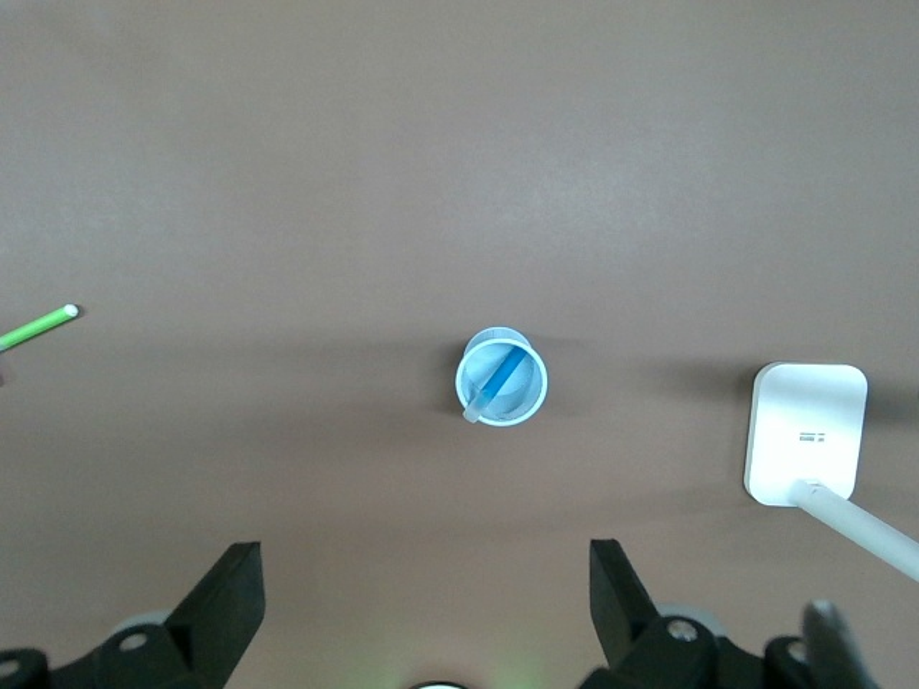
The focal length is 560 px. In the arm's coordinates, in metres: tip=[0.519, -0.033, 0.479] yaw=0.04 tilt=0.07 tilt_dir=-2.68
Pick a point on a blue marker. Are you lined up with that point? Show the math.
Blue marker: pixel (497, 379)
Going straight down, the gripper lands at: (475, 349)
Error right in the picture ≈ 0.021 m
Error up in the picture ≈ -0.039 m
Picture right, in the arm's axes = (cos(yaw), sin(yaw)) = (cos(0.04), sin(0.04)) = (0.999, 0.040)
Picture up, in the arm's axes = (-sin(yaw), cos(yaw)) = (-0.040, 0.999)
Move = error right * picture right + error up * picture up = 0.021 * (0.999, 0.040) + (-0.039) * (-0.040, 0.999) = (0.023, -0.038) m
Target = tip + move = (0.519, -0.033) + (0.023, -0.038) = (0.542, -0.071) m
Distance to move = sqrt(0.023^2 + (-0.038)^2) = 0.044 m
Lined up (within 0.02 m)? 0.044 >= 0.02, so no
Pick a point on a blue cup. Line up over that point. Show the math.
Blue cup: pixel (536, 402)
Going straight down, the gripper lands at: (475, 349)
Error right in the picture ≈ 0.060 m
Error up in the picture ≈ -0.054 m
Picture right, in the arm's axes = (cos(yaw), sin(yaw)) = (cos(0.04), sin(0.04)) = (0.999, 0.040)
Picture up, in the arm's axes = (-sin(yaw), cos(yaw)) = (-0.040, 0.999)
Move = error right * picture right + error up * picture up = 0.060 * (0.999, 0.040) + (-0.054) * (-0.040, 0.999) = (0.062, -0.052) m
Target = tip + move = (0.519, -0.033) + (0.062, -0.052) = (0.581, -0.085) m
Distance to move = sqrt(0.062^2 + (-0.052)^2) = 0.081 m
Lined up before the move (within 0.02 m)? 0.081 >= 0.02, so no
